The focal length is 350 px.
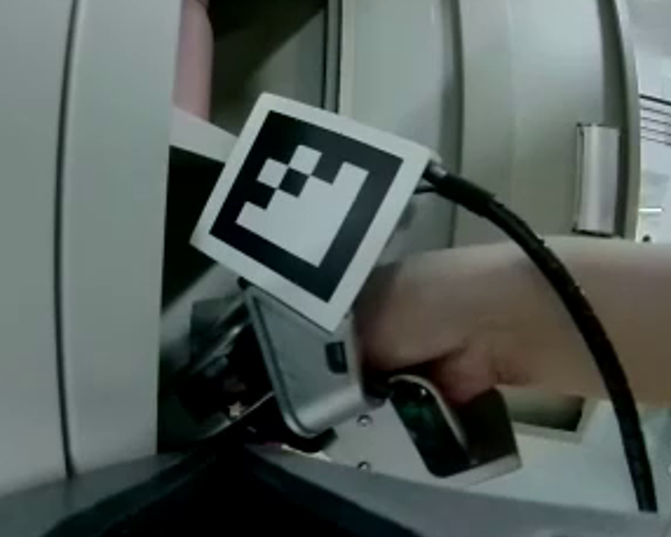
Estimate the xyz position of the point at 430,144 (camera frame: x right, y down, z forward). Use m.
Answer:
(0.084, -0.104, 0.307)

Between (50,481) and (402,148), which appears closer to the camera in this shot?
(50,481)

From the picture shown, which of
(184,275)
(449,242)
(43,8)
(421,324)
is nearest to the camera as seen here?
(43,8)

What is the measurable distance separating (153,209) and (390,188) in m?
0.07

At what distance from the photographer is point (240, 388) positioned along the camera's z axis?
13.8 centimetres

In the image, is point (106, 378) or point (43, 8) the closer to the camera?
point (43, 8)

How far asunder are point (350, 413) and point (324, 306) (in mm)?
41

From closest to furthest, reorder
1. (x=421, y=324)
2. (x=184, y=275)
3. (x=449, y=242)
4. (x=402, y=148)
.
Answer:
(x=402, y=148) → (x=421, y=324) → (x=449, y=242) → (x=184, y=275)

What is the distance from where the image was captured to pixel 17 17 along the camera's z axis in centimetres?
3.1

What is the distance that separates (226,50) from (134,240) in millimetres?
394

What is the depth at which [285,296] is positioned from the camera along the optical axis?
0.12m

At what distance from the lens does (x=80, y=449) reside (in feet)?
0.19

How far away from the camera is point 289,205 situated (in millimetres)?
116

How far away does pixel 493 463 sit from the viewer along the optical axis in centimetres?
13.1

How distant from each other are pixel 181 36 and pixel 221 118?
171 millimetres

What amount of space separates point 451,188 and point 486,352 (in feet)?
0.21

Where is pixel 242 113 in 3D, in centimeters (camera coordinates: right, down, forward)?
(-9.4, -17.3, 36.7)

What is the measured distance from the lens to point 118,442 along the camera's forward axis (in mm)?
76

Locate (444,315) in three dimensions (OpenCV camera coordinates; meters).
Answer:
(0.041, 0.017, 0.136)

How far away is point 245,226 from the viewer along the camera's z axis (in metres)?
0.12

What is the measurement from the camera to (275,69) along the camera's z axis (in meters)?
0.35

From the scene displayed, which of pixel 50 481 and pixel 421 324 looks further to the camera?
pixel 421 324

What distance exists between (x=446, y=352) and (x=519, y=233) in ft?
0.17
